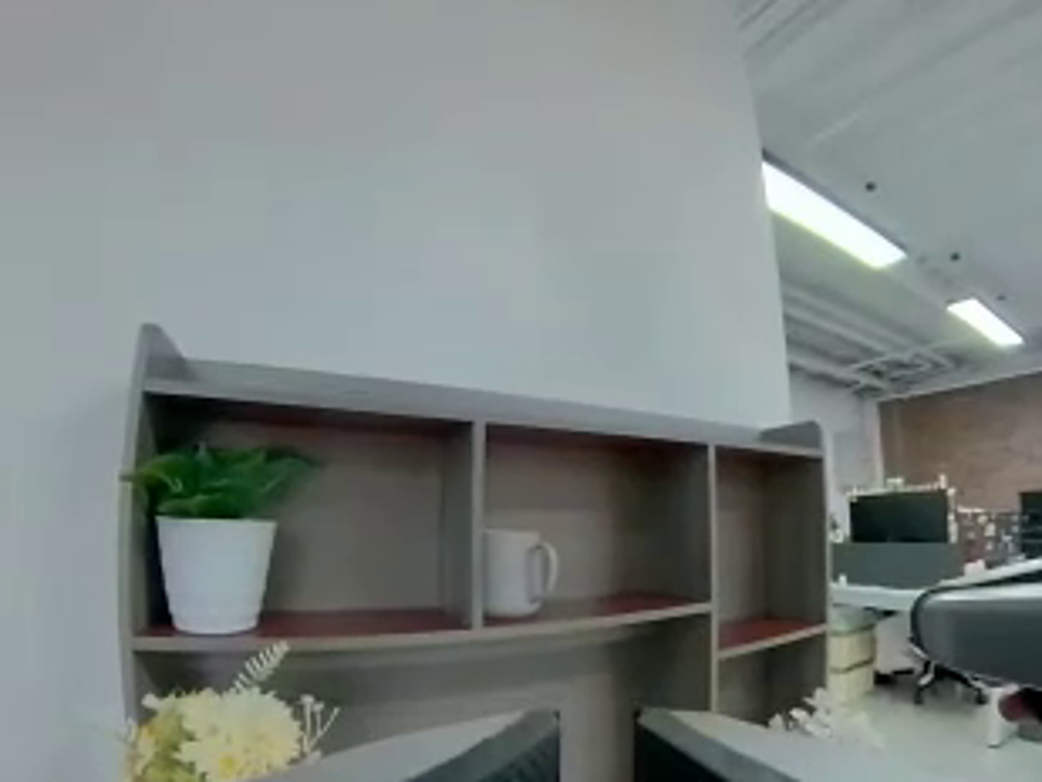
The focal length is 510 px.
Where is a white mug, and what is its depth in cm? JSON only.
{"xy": [517, 561], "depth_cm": 51.8}
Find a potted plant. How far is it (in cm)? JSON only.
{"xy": [210, 497], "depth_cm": 35.3}
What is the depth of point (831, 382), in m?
4.737
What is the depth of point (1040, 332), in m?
3.822
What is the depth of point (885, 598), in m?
2.466
